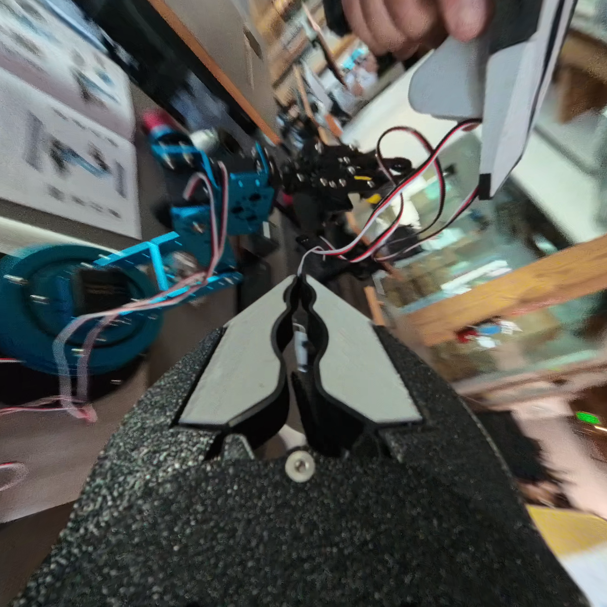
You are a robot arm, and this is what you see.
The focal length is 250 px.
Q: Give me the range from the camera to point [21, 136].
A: 319 millimetres.
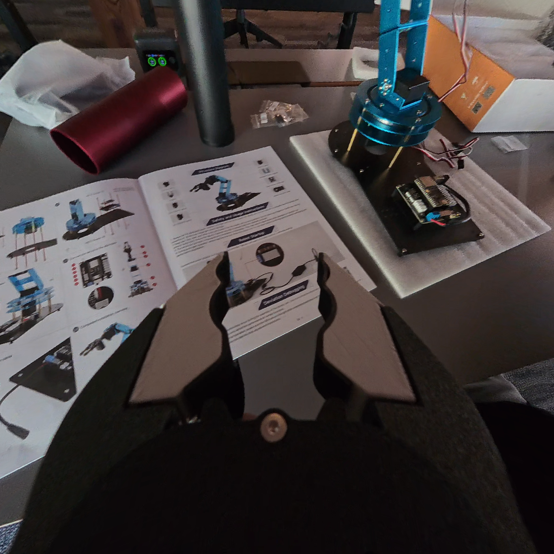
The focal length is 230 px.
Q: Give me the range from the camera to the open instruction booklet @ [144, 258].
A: 266 millimetres.
